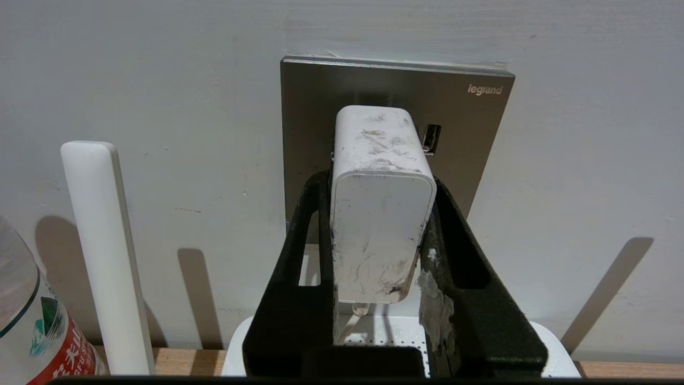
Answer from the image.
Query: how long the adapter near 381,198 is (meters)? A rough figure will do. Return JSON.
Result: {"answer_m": 0.07}
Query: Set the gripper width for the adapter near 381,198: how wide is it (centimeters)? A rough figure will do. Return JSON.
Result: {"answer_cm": 3}
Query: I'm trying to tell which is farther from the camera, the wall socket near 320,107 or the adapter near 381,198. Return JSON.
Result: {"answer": "wall socket"}
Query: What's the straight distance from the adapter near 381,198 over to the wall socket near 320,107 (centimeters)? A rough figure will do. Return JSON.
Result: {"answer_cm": 6}
